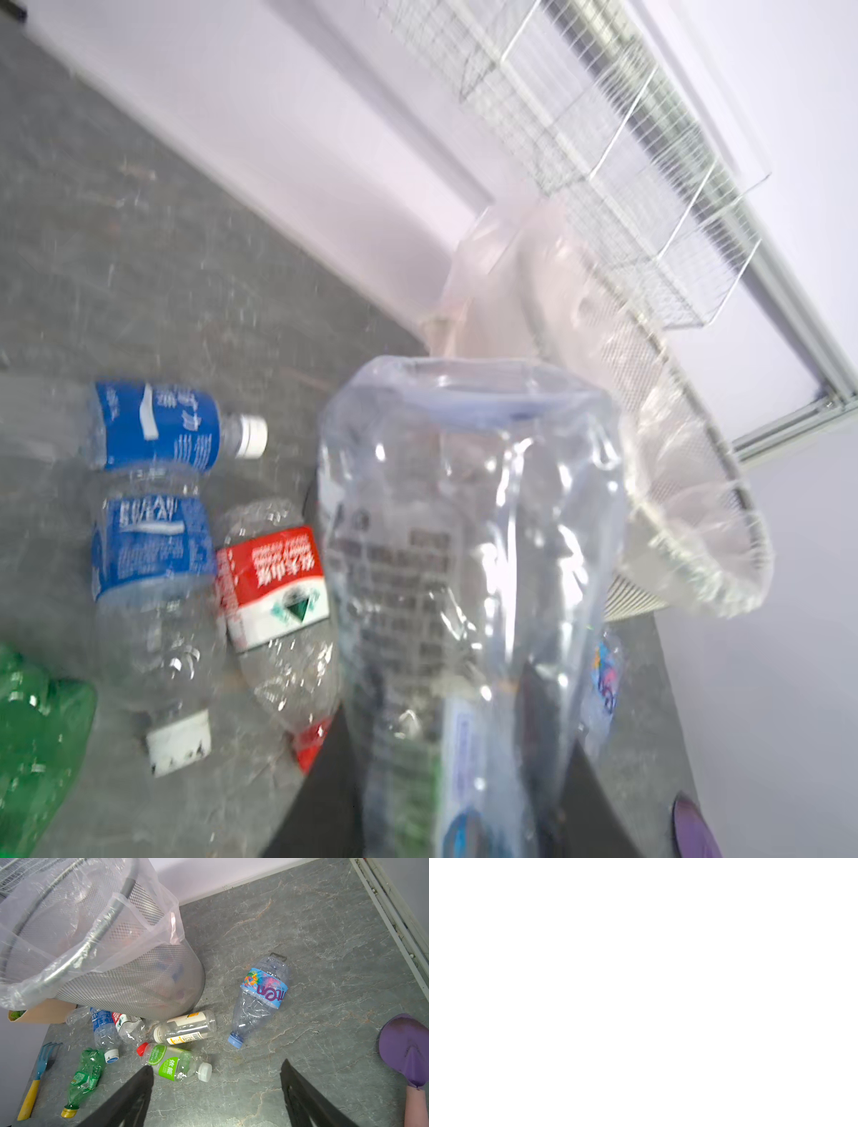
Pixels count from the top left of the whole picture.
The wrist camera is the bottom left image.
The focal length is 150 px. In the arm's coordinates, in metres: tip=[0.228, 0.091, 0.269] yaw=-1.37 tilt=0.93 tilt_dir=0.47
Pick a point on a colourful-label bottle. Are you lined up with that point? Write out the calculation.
Colourful-label bottle: pixel (261, 997)
Going straight down, the gripper lands at: (256, 1063)
Gap right in the image ≈ 0.028 m
Gap up in the image ≈ 0.118 m
Image right, in the arm's axes = (cos(yaw), sin(yaw)) = (cos(-1.37), sin(-1.37)) = (0.199, -0.980)
Image up, in the arm's axes = (-sin(yaw), cos(yaw)) = (0.980, 0.199)
Move = gap right × image right + gap up × image up = 0.028 × (0.199, -0.980) + 0.118 × (0.980, 0.199) = (0.121, -0.004) m
Goal = tip + move = (0.228, 0.091) + (0.121, -0.004) = (0.349, 0.087) m
Length of the move = √(0.121² + (-0.004)²) = 0.121 m
Lined up (within 0.02 m)? 0.121 ≥ 0.02, so no
